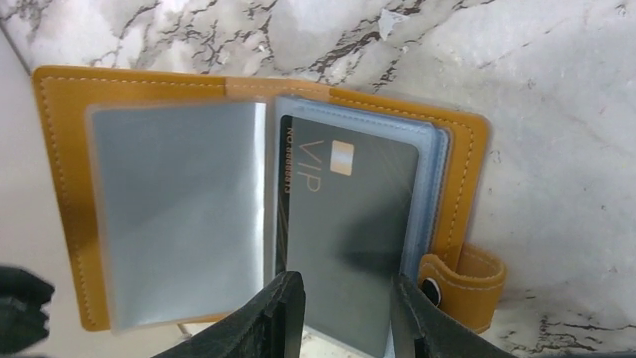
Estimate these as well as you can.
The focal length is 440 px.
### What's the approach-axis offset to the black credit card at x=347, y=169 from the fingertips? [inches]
1.1 in ahead.

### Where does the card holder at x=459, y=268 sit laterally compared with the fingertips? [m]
About 0.039 m to the right.

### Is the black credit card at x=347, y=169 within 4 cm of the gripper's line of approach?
yes

